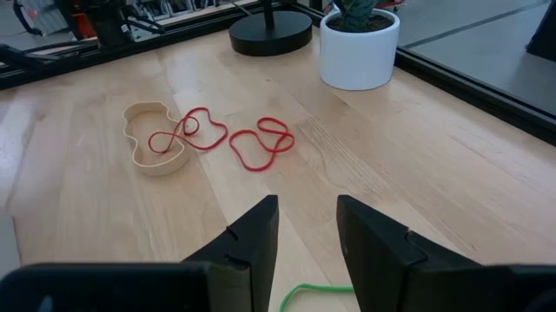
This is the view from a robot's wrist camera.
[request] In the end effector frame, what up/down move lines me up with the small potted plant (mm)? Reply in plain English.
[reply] Just 86 mm up.
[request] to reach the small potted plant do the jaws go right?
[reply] Yep
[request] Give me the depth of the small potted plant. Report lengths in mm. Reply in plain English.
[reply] 347 mm from the camera.
